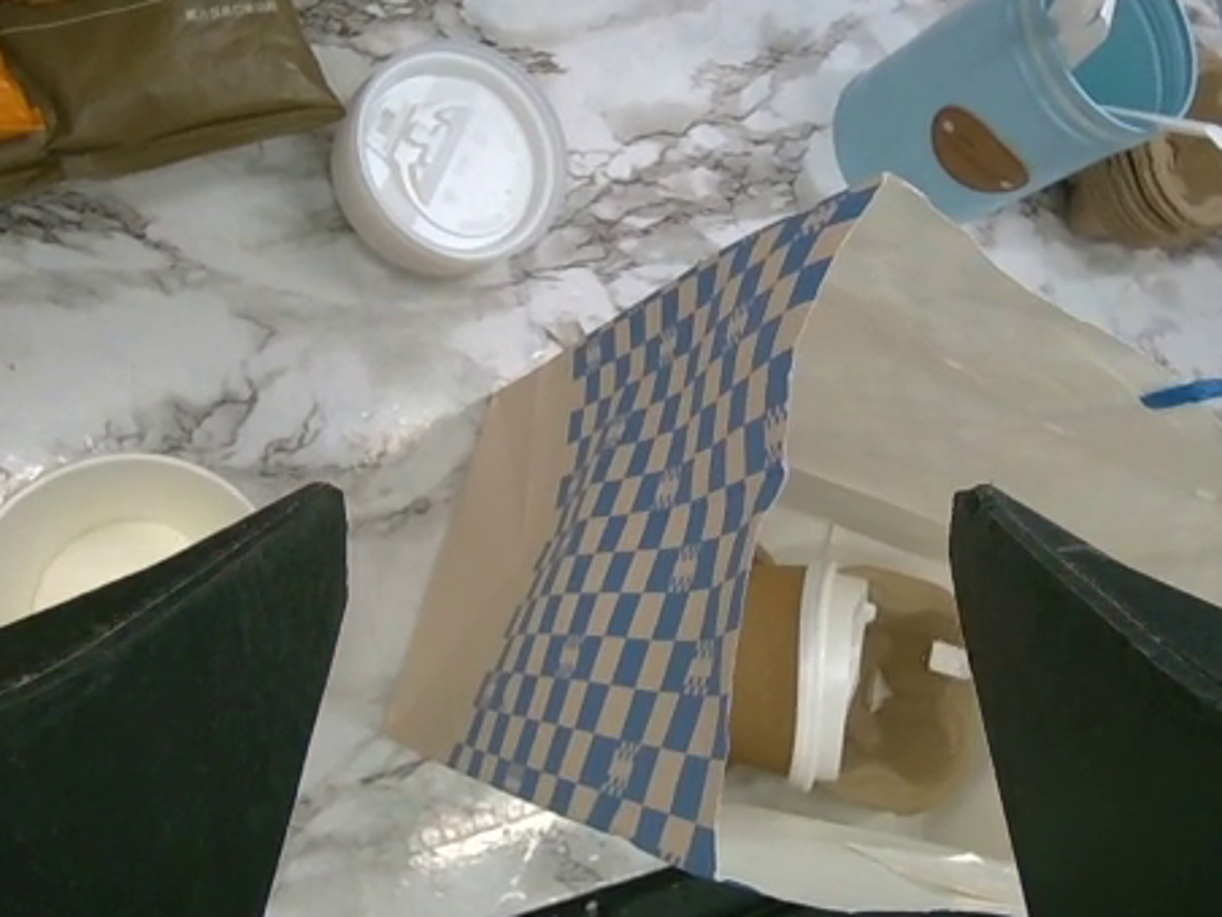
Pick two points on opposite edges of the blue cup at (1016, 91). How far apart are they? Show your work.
True span ~ 9.7 cm
Edges: (957, 11), (1076, 172)
Span in the image = sqrt((1076 - 957)**2 + (172 - 11)**2) = 200 px
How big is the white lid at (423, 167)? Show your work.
True span ~ 9.9 cm
Edges: (339, 202), (552, 116)
Span in the image = sqrt((552 - 339)**2 + (202 - 116)**2) = 230 px
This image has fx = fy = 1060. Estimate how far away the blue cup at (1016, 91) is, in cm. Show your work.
Depth = focal length * true span / span in the image = 1060 * 9.7 / 200 = 51.4 cm
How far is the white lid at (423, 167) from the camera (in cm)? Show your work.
Depth = focal length * true span / span in the image = 1060 * 9.9 / 230 = 45.6 cm
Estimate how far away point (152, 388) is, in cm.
40.8
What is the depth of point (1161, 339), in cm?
69.7
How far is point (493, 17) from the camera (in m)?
0.51
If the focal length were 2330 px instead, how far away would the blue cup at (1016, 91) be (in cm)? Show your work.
Depth = focal length * true span / span in the image = 2330 * 9.7 / 200 = 113.0 cm
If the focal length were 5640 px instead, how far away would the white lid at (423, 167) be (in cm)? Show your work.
Depth = focal length * true span / span in the image = 5640 * 9.9 / 230 = 242.8 cm
